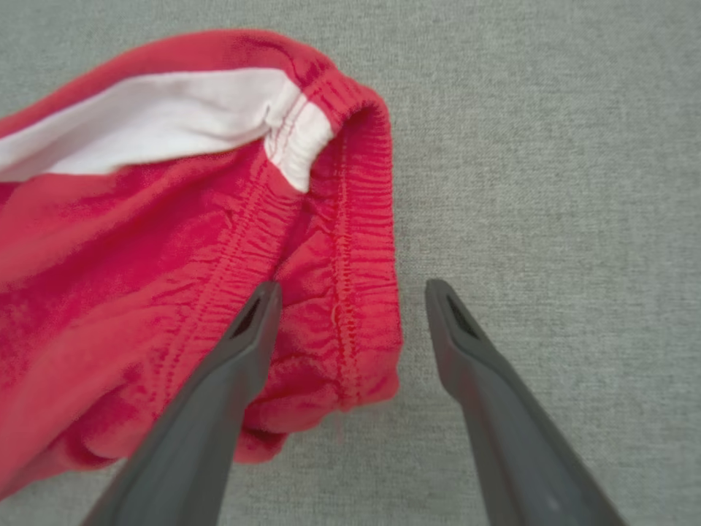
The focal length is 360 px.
the surface at (175,253) z-depth: 112 millimeters
farther item, the surface at (213,363) vs the surface at (30,151): The surface at (30,151)
depth of the surface at (425,451): 125 millimeters
